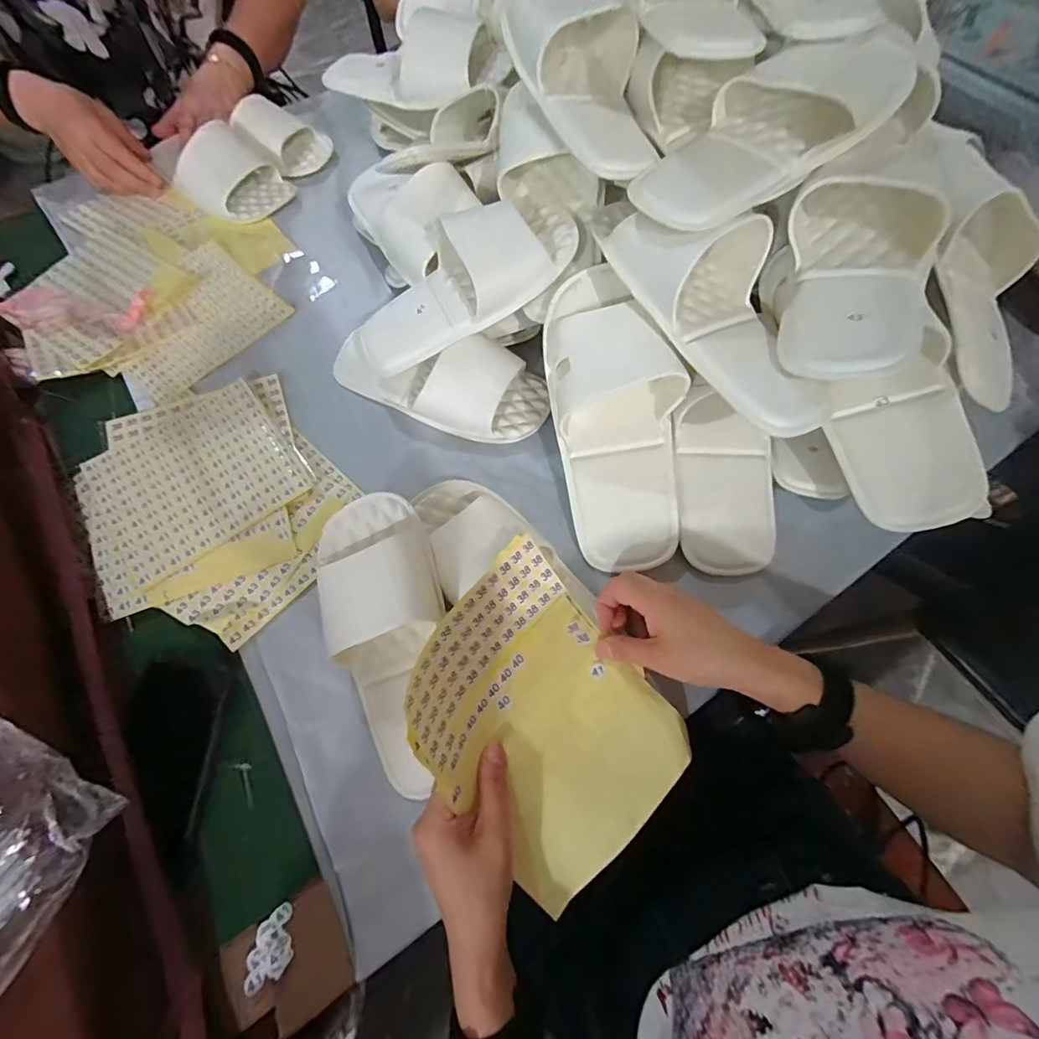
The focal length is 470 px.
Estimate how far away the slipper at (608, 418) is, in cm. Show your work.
Edges: (600, 264), (652, 569)
True span across the line of sight ≈ 27.2 cm
Span in the image = sqrt((652 - 600)^2 + (569 - 264)^2) = 309 px
Depth = focal length * true span / span in the image = 470 * 27.2 / 309 = 41.4 cm
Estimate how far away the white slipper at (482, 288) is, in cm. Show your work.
Edges: (361, 344), (571, 215)
True span across the line of sight ≈ 22.7 cm
Span in the image = sqrt((571 - 361)^2 + (344 - 215)^2) = 246 px
Depth = focal length * true span / span in the image = 470 * 22.7 / 246 = 43.4 cm
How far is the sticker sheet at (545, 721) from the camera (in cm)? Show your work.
Edges: (445, 615), (636, 835)
True span across the line of sight ≈ 21.0 cm
Span in the image = sqrt((636 - 445)^2 + (835 - 615)^2) = 291 px
Depth = focal length * true span / span in the image = 470 * 21.0 / 291 = 33.9 cm
